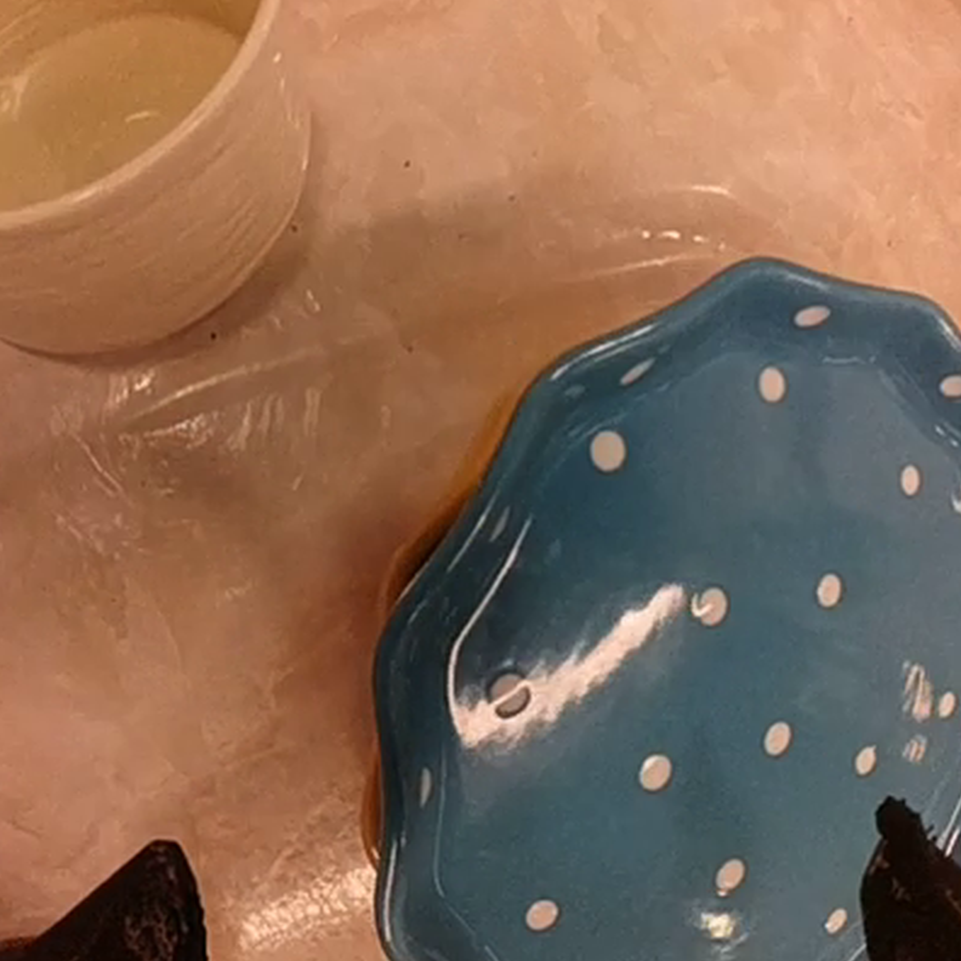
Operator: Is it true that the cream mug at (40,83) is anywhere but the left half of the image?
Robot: no
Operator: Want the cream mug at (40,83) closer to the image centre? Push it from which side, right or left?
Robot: left
